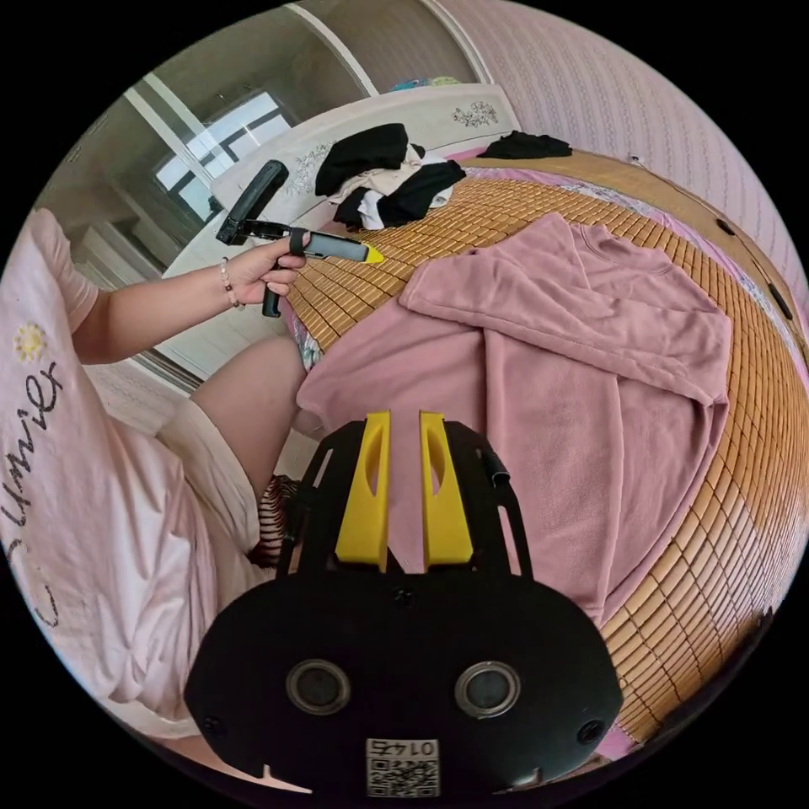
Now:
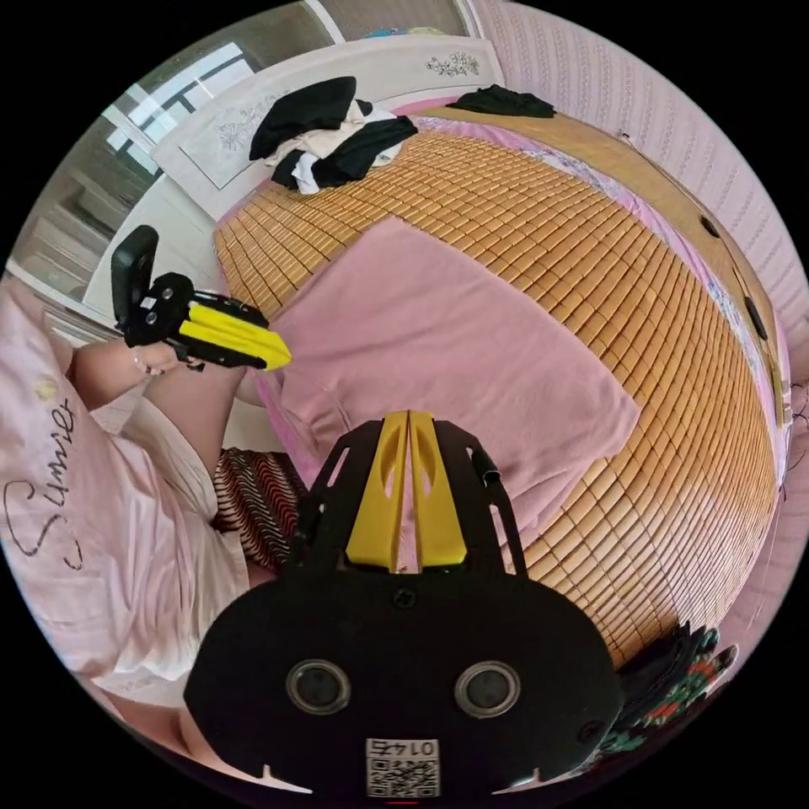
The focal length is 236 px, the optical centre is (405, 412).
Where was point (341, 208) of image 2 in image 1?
[409, 241]
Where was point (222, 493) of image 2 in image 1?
[268, 521]
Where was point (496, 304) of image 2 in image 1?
[586, 311]
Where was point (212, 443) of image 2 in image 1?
[263, 466]
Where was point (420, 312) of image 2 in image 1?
[514, 320]
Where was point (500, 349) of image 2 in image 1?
[601, 350]
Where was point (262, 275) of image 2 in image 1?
[332, 299]
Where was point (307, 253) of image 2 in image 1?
[380, 278]
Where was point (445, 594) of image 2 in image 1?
on the gripper
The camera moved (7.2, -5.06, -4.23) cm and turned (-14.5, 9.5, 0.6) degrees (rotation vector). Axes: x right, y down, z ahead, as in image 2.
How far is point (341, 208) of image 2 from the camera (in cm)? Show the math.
Match in image 1: (409, 241)
Lens distortion: too large to triangulate
Depth ≈ 37.4 cm
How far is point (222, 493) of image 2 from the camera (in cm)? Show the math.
Match in image 1: (268, 521)
Lens distortion: too large to triangulate
Depth ≈ 34.0 cm
